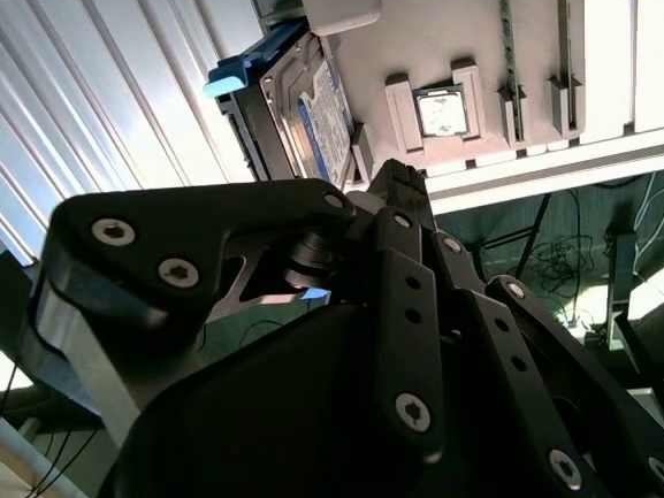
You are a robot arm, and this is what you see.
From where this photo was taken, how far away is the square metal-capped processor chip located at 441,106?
approx. 32.6 cm
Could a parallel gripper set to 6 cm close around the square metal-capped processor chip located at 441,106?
yes
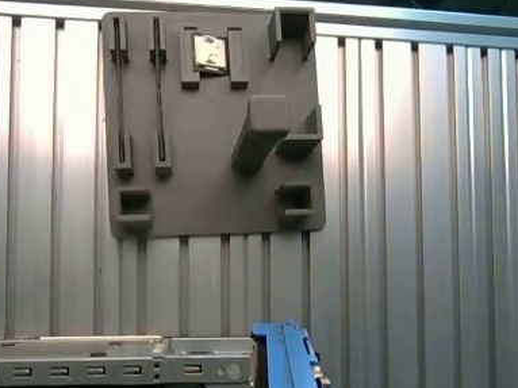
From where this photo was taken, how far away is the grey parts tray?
approx. 51.8 cm
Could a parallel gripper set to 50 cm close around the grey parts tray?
yes
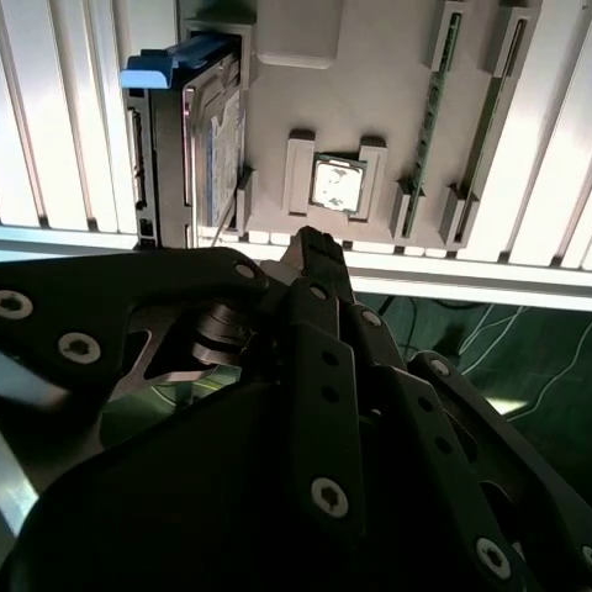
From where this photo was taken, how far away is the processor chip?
approx. 33.0 cm
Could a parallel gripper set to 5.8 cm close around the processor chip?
yes
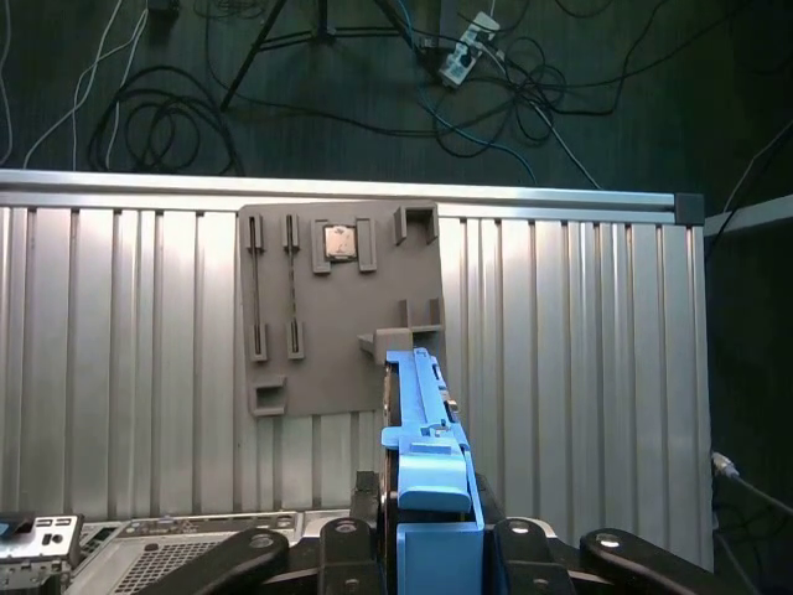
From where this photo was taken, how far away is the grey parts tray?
approx. 50.9 cm
